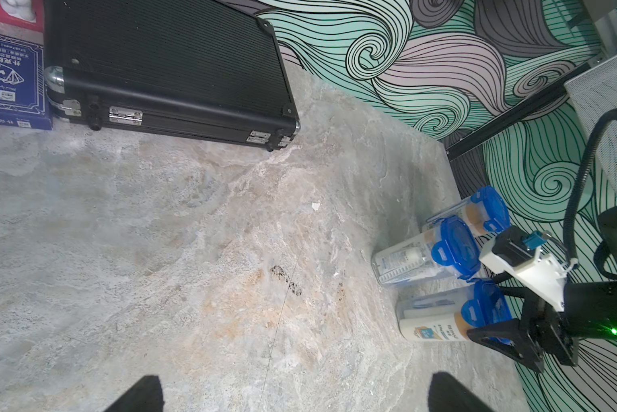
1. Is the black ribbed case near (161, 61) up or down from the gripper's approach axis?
Up
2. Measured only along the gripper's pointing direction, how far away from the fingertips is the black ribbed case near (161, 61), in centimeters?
30.5 cm
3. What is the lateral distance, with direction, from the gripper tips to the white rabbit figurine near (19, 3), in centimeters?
Left 29.2 cm
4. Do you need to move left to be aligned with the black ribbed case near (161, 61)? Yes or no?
Yes
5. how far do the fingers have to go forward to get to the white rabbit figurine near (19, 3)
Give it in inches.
11.7 in
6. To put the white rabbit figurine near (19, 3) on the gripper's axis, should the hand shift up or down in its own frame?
Up
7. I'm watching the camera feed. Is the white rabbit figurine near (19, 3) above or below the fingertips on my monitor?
Above
